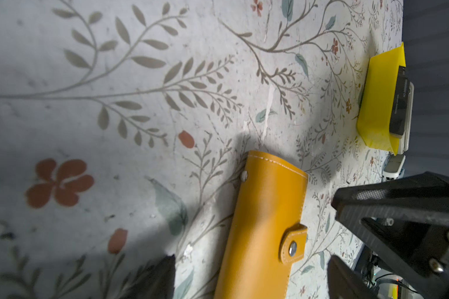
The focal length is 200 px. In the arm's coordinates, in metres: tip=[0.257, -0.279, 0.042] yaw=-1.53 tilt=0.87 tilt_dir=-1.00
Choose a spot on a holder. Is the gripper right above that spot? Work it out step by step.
Holder: at (260, 223)
Where the gripper would land: (211, 246)
Offset right in the picture ≈ 0.020 m
Offset up in the picture ≈ 0.013 m
Picture right, in the arm's axes = (cos(yaw), sin(yaw)) = (cos(-1.53), sin(-1.53)) = (0.041, -0.999)
Picture up, in the arm's axes = (-sin(yaw), cos(yaw)) = (0.999, 0.041)
Move = offset right × picture right + offset up × picture up = 0.020 × (0.041, -0.999) + 0.013 × (0.999, 0.041) = (0.014, -0.019) m
Target = tip + move = (0.257, -0.279) + (0.014, -0.019) = (0.271, -0.298) m
Length of the move = √(0.014² + (-0.019)²) = 0.024 m
Lined up (within 0.02 m)? 0.024 ≥ 0.02, so no
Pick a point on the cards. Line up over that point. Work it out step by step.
Cards: at (399, 101)
Where the gripper would land: (211, 246)
Offset right in the picture ≈ 0.287 m
Offset up in the picture ≈ 0.110 m
Picture right, in the arm's axes = (cos(yaw), sin(yaw)) = (cos(-1.53), sin(-1.53)) = (0.041, -0.999)
Picture up, in the arm's axes = (-sin(yaw), cos(yaw)) = (0.999, 0.041)
Move = offset right × picture right + offset up × picture up = 0.287 × (0.041, -0.999) + 0.110 × (0.999, 0.041) = (0.122, -0.282) m
Target = tip + move = (0.257, -0.279) + (0.122, -0.282) = (0.379, -0.561) m
Length of the move = √(0.122² + (-0.282)²) = 0.307 m
Lined up before the move (within 0.02 m)? 0.307 ≥ 0.02, so no
